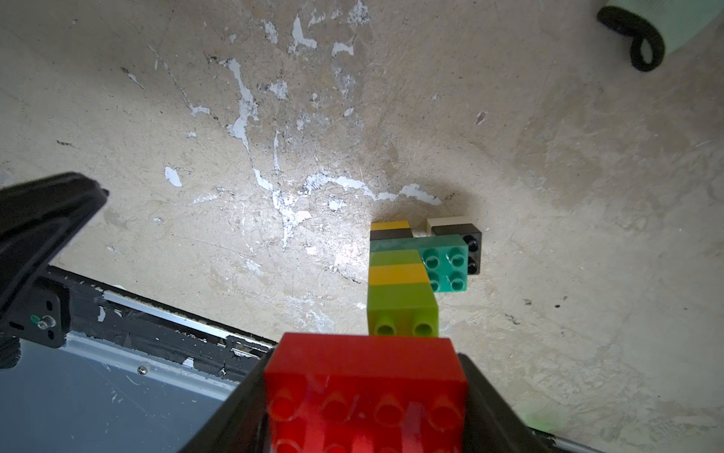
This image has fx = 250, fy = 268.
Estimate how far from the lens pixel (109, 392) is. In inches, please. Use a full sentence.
From the viewpoint of this photo, pixel (109, 392) is 11.6 inches away.
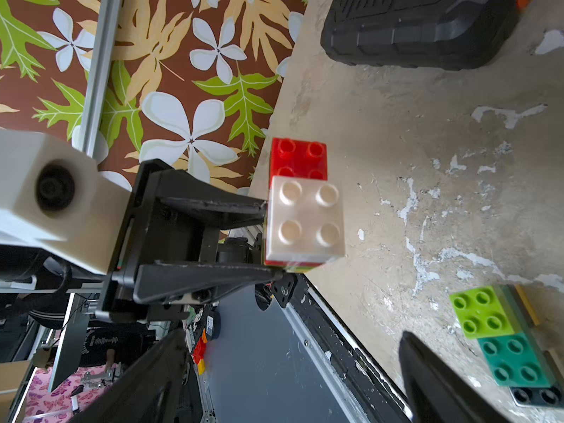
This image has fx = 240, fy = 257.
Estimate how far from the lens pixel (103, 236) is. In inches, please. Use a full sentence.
From the viewpoint of this photo, pixel (103, 236) is 5.6 inches away.
